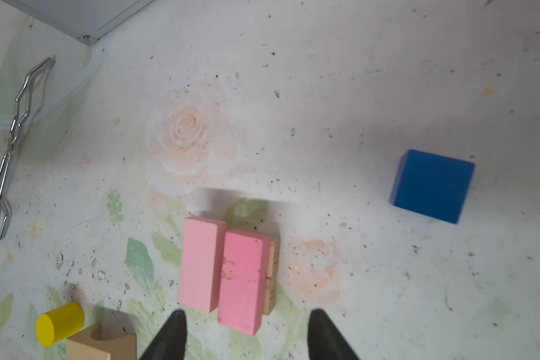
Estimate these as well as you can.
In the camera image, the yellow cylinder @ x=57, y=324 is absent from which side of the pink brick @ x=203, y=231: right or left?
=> Right
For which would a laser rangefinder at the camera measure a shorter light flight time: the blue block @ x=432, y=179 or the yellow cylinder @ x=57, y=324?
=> The blue block
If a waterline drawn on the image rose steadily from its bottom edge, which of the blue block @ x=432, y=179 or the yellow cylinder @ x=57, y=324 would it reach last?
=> The blue block
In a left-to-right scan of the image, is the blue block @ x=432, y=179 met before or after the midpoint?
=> After
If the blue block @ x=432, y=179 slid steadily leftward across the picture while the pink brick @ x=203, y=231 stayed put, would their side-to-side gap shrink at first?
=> Yes
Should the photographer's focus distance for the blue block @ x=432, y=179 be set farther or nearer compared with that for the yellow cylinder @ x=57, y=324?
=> Nearer
